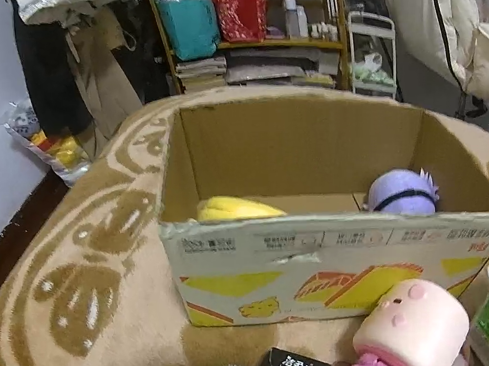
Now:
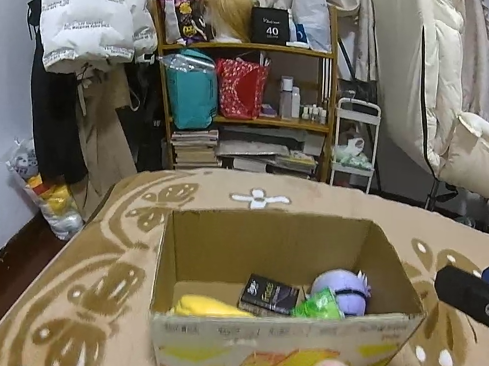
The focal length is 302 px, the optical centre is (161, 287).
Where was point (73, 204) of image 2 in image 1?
[84, 155]
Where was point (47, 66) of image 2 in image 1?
[26, 19]
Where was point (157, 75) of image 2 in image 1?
[148, 12]
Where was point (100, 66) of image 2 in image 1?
[85, 10]
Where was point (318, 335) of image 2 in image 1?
[400, 243]
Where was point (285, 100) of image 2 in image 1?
[290, 19]
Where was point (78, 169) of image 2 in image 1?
[82, 117]
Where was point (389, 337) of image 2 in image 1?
[476, 248]
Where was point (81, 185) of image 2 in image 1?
[89, 133]
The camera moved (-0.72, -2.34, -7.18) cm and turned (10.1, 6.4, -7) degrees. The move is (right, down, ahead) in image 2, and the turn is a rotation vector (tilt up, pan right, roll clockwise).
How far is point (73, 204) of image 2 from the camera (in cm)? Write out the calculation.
Same point in image 1: (84, 155)
Lens distortion: too large to triangulate
Depth ≈ 118.7 cm
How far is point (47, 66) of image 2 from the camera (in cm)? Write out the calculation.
Same point in image 1: (26, 19)
Lens distortion: too large to triangulate
Depth ≈ 65.8 cm
